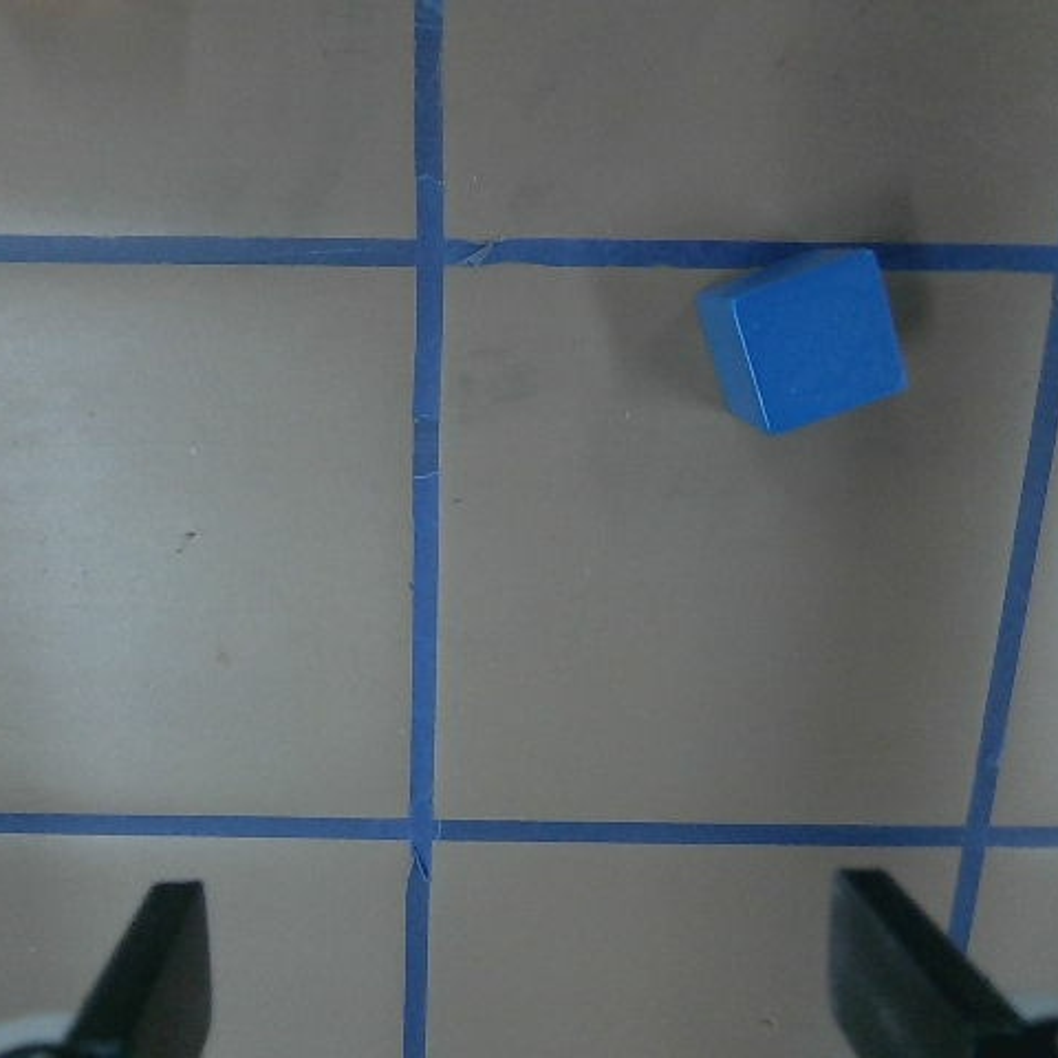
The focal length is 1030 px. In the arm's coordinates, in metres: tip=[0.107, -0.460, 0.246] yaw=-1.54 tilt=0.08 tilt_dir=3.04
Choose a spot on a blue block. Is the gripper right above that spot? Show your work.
Blue block: pixel (801, 336)
Spot straight below the gripper: (473, 555)
Offset right in the image ~ 0.109 m
Offset up in the image ~ 0.083 m
Image right, in the arm's axes = (cos(yaw), sin(yaw)) = (cos(-1.54), sin(-1.54)) = (0.031, -1.000)
Image up, in the arm's axes = (-sin(yaw), cos(yaw)) = (1.000, 0.031)
Move = offset right * image right + offset up * image up = 0.109 * (0.031, -1.000) + 0.083 * (1.000, 0.031) = (0.086, -0.106) m
New position = tip + move = (0.107, -0.460) + (0.086, -0.106) = (0.193, -0.566) m
Distance to move = sqrt(0.086**2 + (-0.106)**2) = 0.136 m
Lined up (within 0.02 m)? 0.136 >= 0.02, so no
